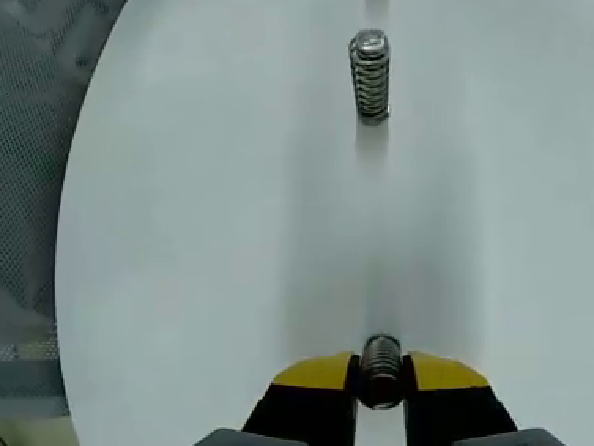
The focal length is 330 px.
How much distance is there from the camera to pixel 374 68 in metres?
0.112

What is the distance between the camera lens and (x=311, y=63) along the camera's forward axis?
0.568 ft

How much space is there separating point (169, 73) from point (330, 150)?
0.421 feet

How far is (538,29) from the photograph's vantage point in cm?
14.4

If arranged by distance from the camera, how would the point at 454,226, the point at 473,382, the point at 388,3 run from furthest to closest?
the point at 388,3 → the point at 454,226 → the point at 473,382

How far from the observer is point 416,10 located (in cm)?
16.5

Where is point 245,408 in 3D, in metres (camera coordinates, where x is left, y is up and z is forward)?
(0.031, -0.094, 0.152)

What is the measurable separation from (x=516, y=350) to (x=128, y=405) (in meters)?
0.224

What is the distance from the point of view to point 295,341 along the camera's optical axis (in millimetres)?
151

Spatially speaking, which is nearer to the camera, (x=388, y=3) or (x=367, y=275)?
(x=367, y=275)

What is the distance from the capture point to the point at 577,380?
11.1 centimetres

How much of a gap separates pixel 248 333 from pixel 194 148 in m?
0.103

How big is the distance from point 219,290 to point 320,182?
2.91 inches

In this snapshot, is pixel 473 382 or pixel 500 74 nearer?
pixel 473 382

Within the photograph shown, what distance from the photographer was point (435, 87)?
0.505 feet

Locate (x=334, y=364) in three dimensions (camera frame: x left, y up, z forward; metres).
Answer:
(-0.010, -0.045, 0.098)

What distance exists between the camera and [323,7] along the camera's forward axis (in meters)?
0.180

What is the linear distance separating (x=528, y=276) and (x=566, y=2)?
206 millimetres

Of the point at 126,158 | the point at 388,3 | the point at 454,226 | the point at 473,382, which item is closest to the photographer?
the point at 473,382

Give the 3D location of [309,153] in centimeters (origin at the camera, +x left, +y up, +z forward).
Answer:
(-0.6, 3.4, 16.4)

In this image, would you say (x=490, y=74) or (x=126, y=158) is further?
(x=126, y=158)

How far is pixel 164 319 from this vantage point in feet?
0.557
